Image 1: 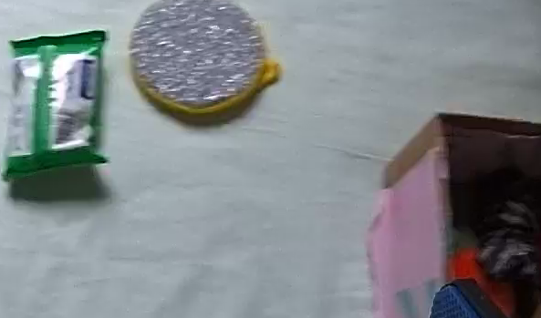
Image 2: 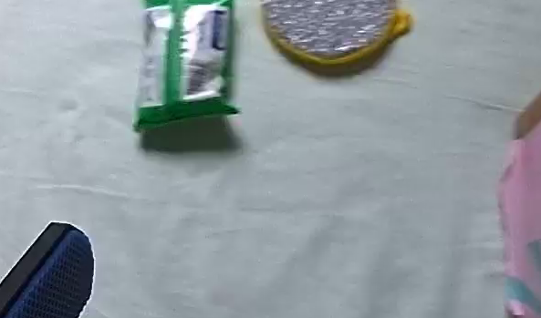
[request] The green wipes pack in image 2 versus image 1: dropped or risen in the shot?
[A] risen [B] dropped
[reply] [A]
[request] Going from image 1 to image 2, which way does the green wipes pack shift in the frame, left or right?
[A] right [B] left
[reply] [A]
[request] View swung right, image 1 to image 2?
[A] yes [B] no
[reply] [B]
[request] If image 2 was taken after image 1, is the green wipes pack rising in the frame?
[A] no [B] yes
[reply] [B]
